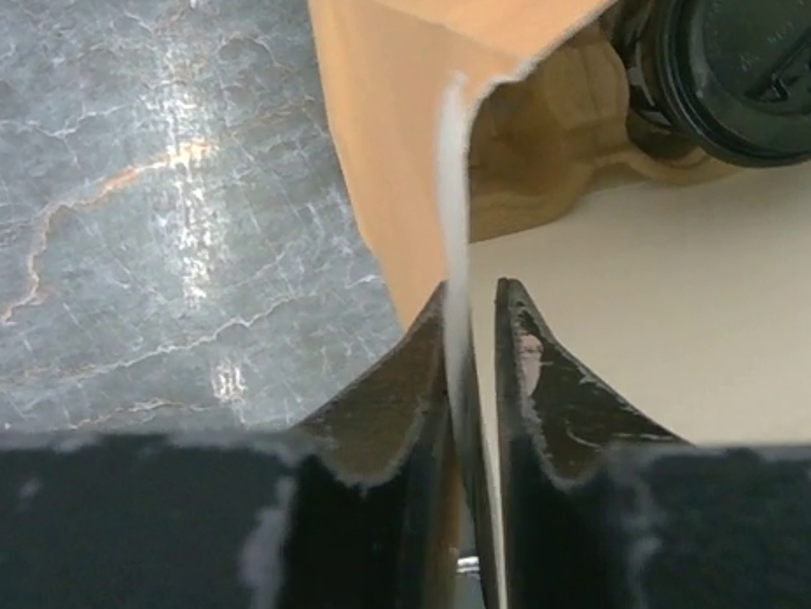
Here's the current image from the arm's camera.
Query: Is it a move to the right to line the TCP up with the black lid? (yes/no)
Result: Yes
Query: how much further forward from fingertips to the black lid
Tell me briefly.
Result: Still 13.1 centimeters.
